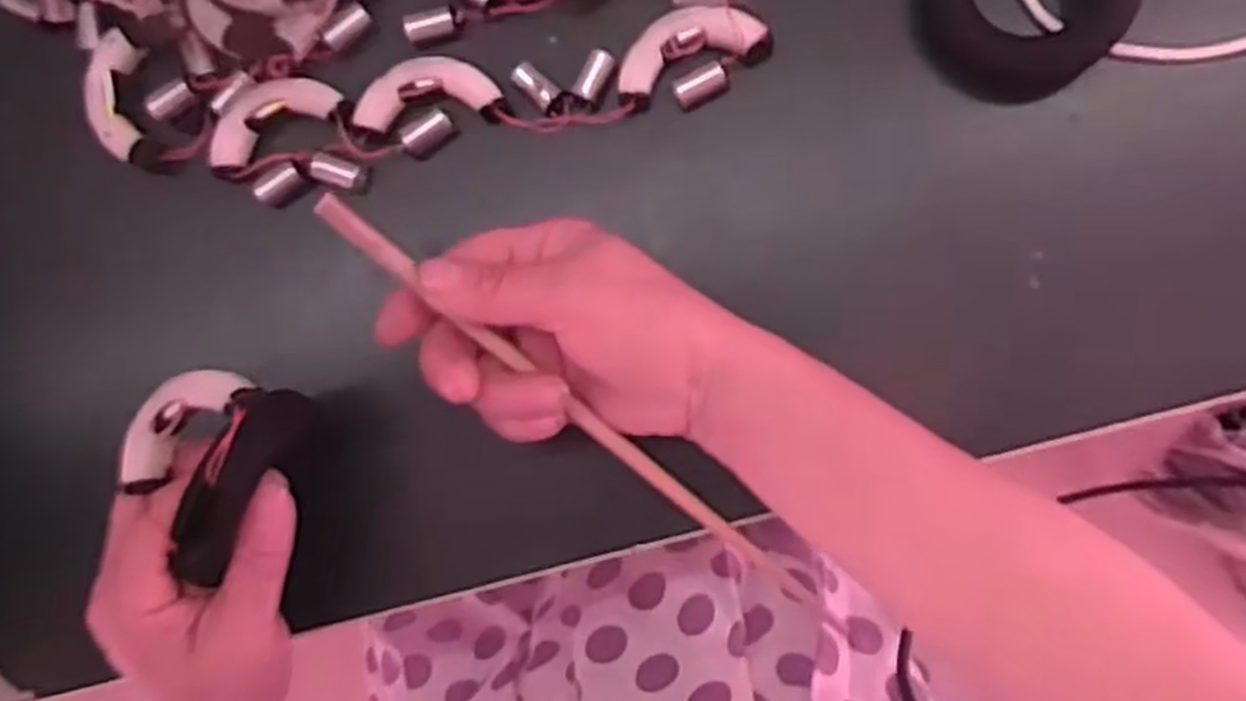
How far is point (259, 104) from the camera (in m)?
0.39
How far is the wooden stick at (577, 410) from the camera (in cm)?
36.2
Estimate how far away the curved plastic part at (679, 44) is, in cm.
37.5
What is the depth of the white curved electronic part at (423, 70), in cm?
39.0
